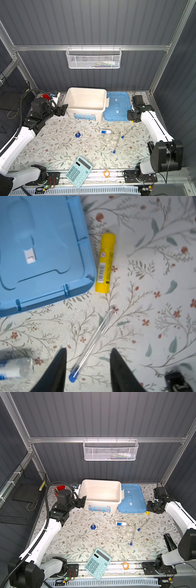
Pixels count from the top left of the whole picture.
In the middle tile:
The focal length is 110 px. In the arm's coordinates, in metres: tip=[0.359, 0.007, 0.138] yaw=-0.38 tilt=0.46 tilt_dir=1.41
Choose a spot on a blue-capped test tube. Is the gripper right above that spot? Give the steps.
Blue-capped test tube: pixel (94, 340)
Going straight down, the gripper lands at: (94, 316)
Offset right in the image ≈ 0.001 m
Offset up in the image ≈ -0.046 m
Image right, in the arm's axes = (cos(yaw), sin(yaw)) = (cos(-0.38), sin(-0.38)) = (0.929, -0.371)
Image up, in the arm's axes = (-sin(yaw), cos(yaw)) = (0.371, 0.929)
Move = offset right · image right + offset up · image up = 0.001 · (0.929, -0.371) + (-0.046) · (0.371, 0.929) = (-0.016, -0.043) m
Target = tip + move = (0.359, 0.007) + (-0.016, -0.043) = (0.343, -0.036) m
Distance to move = √((-0.016)² + (-0.043)²) = 0.046 m
Lined up (within 0.02 m)? 0.046 ≥ 0.02, so no
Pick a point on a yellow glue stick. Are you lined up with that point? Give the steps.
Yellow glue stick: pixel (105, 263)
Going straight down, the gripper lands at: (94, 316)
Offset right in the image ≈ 0.021 m
Offset up in the image ≈ 0.093 m
Image right, in the arm's axes = (cos(yaw), sin(yaw)) = (cos(-0.38), sin(-0.38)) = (0.929, -0.371)
Image up, in the arm's axes = (-sin(yaw), cos(yaw)) = (0.371, 0.929)
Move = offset right · image right + offset up · image up = 0.021 · (0.929, -0.371) + 0.093 · (0.371, 0.929) = (0.054, 0.079) m
Target = tip + move = (0.359, 0.007) + (0.054, 0.079) = (0.413, 0.086) m
Distance to move = √(0.054² + 0.079²) = 0.096 m
Lined up (within 0.02 m)? 0.096 ≥ 0.02, so no
